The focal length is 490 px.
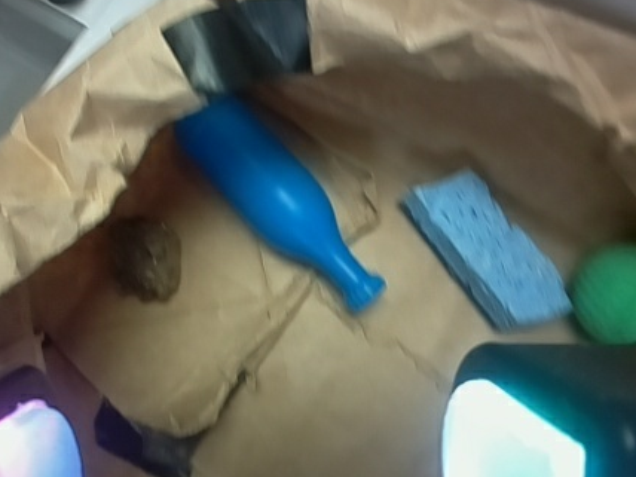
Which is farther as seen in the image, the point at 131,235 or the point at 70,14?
the point at 70,14

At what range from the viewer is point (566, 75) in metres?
0.135

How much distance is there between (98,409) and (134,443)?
0.073 feet

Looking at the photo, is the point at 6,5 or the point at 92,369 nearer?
the point at 92,369

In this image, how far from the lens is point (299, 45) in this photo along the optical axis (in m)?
0.129

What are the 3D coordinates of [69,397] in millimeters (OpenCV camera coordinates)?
(-112, 74, 210)

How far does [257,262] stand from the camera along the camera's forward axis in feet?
0.717

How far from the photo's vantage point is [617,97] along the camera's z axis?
13.9cm

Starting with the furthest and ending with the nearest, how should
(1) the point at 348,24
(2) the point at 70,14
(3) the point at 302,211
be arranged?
(2) the point at 70,14
(3) the point at 302,211
(1) the point at 348,24

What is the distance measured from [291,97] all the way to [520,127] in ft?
0.319

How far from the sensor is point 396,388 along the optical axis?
8.31 inches

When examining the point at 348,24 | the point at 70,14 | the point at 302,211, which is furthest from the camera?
the point at 70,14

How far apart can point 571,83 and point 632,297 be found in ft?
0.307

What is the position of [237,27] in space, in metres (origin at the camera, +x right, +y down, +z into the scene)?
(-0.020, -0.055, 0.123)

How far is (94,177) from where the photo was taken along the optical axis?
0.419 feet

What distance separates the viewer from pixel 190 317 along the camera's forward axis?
0.215 m

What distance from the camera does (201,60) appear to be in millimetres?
121

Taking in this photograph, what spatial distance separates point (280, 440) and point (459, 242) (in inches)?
4.31

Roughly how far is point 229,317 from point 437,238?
0.308 ft

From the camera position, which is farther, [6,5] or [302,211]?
[6,5]

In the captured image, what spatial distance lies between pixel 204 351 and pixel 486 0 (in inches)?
6.55

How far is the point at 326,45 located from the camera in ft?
0.431

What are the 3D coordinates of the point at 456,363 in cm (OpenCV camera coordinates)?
(5.7, 5.1, 21.3)
